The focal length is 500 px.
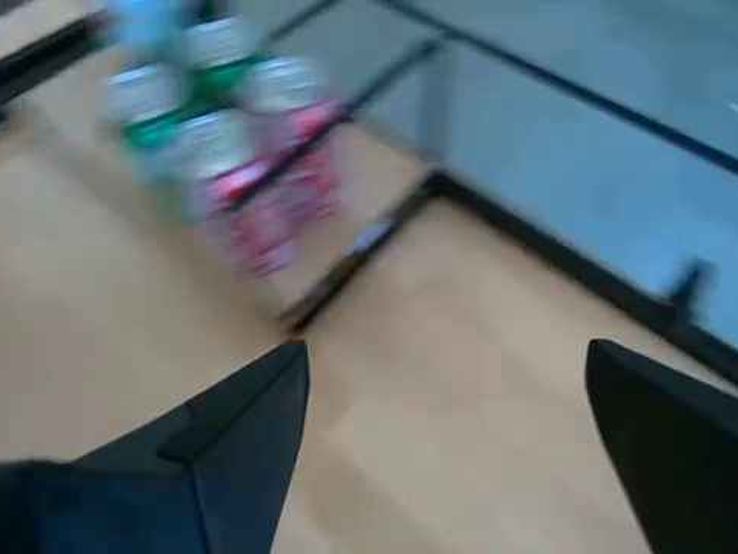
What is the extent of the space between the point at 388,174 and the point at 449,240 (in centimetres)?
8.5

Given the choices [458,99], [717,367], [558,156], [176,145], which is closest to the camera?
[176,145]

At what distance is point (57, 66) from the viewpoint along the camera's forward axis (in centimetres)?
64.0

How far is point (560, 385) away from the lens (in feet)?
1.306

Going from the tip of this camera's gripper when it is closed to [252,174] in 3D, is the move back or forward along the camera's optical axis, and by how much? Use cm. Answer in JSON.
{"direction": "forward", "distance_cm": 21.9}

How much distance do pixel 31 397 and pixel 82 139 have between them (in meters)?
0.252

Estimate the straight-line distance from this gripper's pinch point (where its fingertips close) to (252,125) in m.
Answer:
0.267

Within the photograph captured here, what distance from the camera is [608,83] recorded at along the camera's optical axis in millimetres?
1753

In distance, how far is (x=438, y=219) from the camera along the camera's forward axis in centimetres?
48.8

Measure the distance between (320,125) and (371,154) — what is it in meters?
0.124

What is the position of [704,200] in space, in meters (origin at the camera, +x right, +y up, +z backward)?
(1.036, 0.235, -1.462)

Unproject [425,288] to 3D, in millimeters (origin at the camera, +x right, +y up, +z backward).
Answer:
(51, -10, -451)

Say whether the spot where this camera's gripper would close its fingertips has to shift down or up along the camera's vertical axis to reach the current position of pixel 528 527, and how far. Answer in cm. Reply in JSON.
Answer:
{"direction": "down", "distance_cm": 16.1}

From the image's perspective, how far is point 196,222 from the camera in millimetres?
447

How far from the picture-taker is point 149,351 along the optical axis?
441mm

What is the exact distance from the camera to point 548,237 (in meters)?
0.459

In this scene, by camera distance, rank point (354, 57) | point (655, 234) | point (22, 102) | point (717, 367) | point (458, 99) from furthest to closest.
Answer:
point (354, 57), point (458, 99), point (655, 234), point (22, 102), point (717, 367)

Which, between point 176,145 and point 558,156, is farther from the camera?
point 558,156

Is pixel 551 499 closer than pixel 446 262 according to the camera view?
Yes

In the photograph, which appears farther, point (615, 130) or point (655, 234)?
point (615, 130)

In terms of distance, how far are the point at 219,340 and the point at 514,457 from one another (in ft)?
0.862

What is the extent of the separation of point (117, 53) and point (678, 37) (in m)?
2.081

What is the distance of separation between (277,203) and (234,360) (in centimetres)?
14.7

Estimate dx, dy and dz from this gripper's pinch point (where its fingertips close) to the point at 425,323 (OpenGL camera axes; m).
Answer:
(0.031, -0.022, -0.326)

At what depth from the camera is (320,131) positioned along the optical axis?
0.357 meters

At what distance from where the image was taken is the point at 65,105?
21.33 inches

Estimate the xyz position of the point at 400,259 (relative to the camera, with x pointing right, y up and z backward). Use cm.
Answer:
(3.0, 1.7, -46.9)
